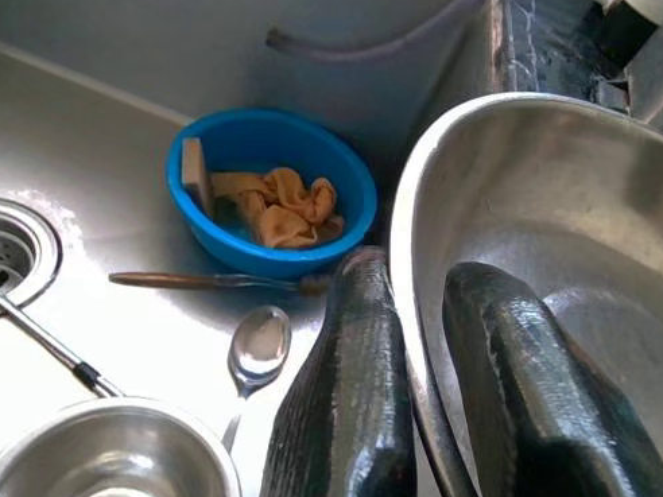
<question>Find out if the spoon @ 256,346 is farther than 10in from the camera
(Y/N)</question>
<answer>Y.</answer>
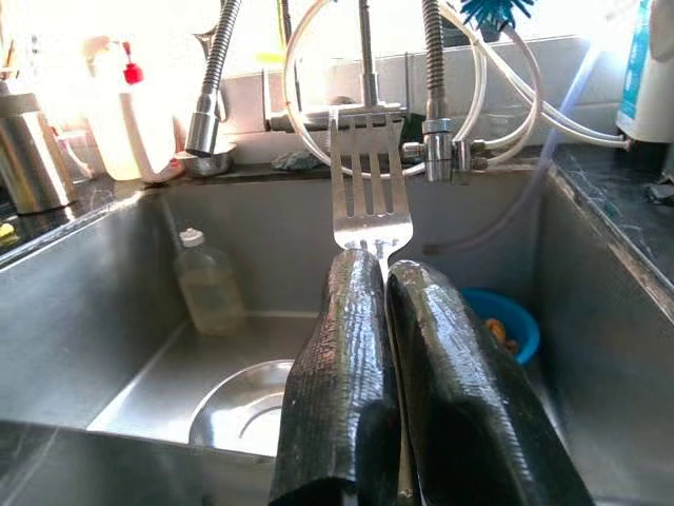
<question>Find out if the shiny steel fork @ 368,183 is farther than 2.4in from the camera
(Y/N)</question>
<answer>Y.</answer>
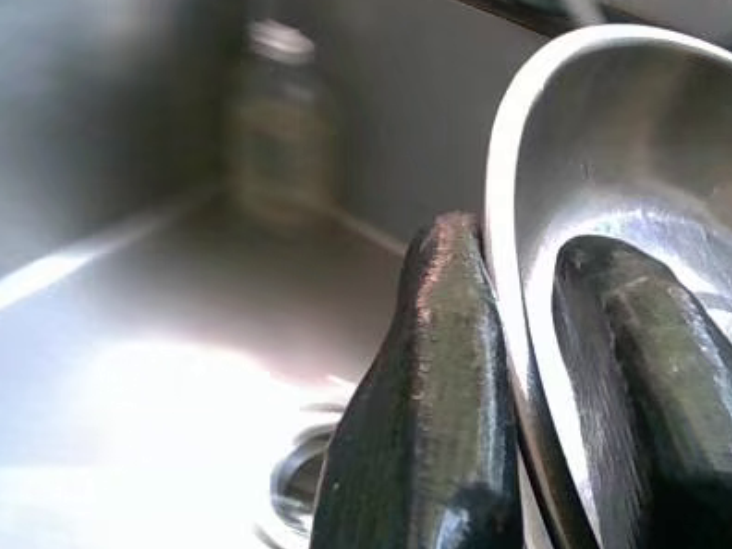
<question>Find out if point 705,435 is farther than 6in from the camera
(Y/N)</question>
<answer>N.</answer>
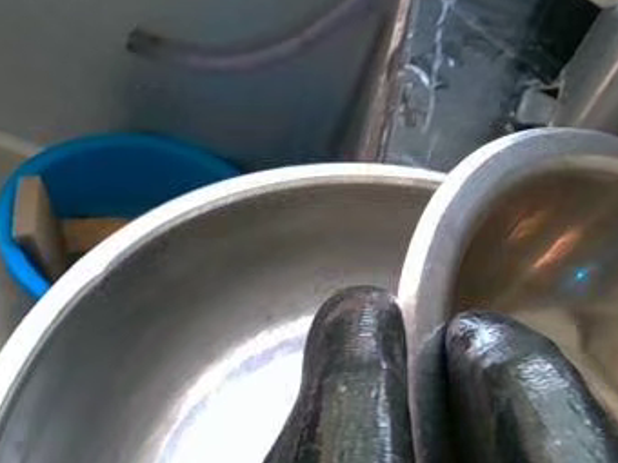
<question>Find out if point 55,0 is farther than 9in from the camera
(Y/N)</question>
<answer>Y.</answer>
